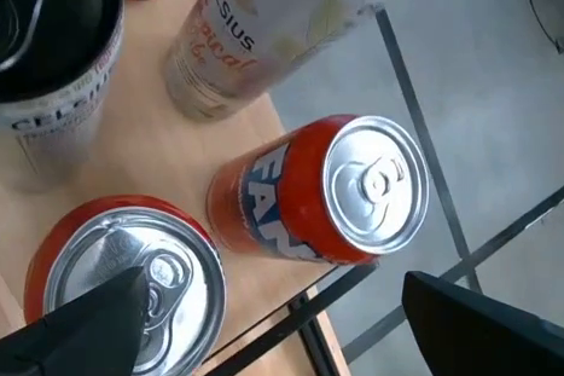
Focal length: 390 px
lateral offset of the carried can located at column 319, row 198 from the gripper fingers, in millimetres?
Answer:
17mm right
Along the approach direction, how far is the silver can located at column 246, row 40 past the fingertips, in millimetres?
Answer:
about 76mm
Based on this wrist cam shot, is the silver can located at column 246, row 40 left of where the TCP is now? Return a boolean.
Answer:
true
How much more forward travel do the fingers need to be level with the carried can located at column 319, row 198, in millimetres?
Answer:
about 44mm
